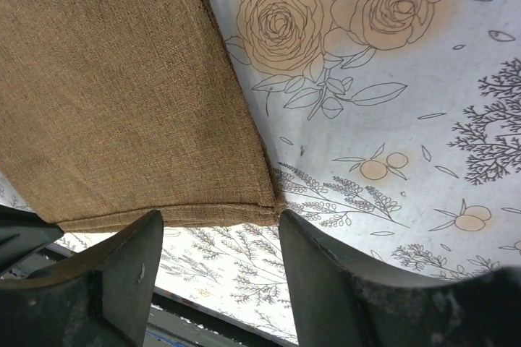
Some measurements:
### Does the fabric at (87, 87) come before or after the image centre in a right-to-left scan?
after

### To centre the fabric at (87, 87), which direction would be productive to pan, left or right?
left

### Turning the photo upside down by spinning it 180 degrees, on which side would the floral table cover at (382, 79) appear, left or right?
left

